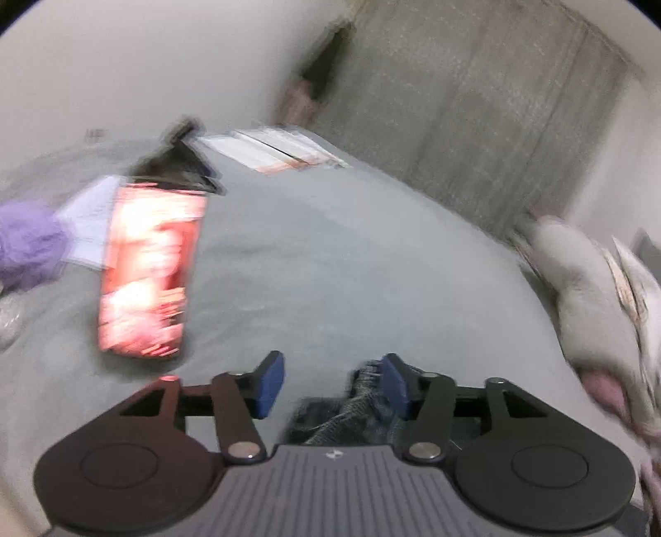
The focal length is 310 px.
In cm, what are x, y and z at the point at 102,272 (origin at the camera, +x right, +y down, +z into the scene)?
(-29.4, -2.1, 31.5)

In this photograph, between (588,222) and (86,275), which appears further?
(588,222)

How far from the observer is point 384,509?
0.043m

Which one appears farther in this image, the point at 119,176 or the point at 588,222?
the point at 588,222

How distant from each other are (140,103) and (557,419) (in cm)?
174.8

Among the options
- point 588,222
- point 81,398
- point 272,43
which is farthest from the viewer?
point 588,222

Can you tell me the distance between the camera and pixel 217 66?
136.8 centimetres

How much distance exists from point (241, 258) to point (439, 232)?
805 millimetres

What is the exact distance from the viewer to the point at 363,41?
193.4 cm

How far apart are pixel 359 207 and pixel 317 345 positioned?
0.603 metres

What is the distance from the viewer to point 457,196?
7.446 feet

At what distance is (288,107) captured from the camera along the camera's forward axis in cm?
211.1

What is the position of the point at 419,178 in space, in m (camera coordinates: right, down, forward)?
(0.698, -0.887, 2.311)

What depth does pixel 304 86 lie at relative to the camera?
1.987m

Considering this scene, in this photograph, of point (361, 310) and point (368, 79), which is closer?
point (361, 310)

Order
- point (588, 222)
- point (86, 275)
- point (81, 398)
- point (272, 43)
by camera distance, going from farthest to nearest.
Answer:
1. point (588, 222)
2. point (272, 43)
3. point (86, 275)
4. point (81, 398)

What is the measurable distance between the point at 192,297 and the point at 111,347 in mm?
151

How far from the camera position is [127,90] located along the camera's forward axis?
39.11 inches

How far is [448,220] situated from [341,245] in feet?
2.731

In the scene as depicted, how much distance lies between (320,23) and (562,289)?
247.7cm

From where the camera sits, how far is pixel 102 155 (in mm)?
531

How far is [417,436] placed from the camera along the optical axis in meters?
0.065

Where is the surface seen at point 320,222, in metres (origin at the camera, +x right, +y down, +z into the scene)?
(-0.028, -0.153, 0.702)
